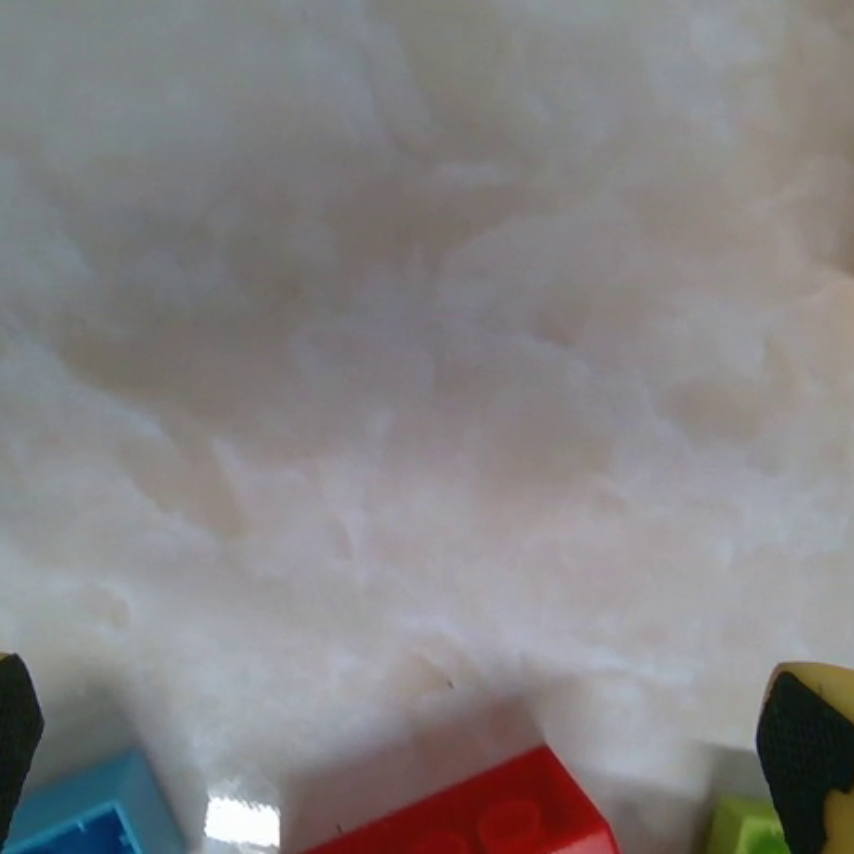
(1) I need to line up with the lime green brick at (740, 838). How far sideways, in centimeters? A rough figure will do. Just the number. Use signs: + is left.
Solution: -8
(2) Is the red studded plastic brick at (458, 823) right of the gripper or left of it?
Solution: right
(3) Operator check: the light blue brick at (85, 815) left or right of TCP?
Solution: left
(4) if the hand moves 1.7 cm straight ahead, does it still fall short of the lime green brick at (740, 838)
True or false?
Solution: True.
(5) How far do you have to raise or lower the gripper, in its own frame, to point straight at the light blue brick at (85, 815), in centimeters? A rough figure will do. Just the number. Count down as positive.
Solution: 5
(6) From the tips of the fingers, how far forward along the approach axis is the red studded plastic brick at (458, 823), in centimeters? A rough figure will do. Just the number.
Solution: 3
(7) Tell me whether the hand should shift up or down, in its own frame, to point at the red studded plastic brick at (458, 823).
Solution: down
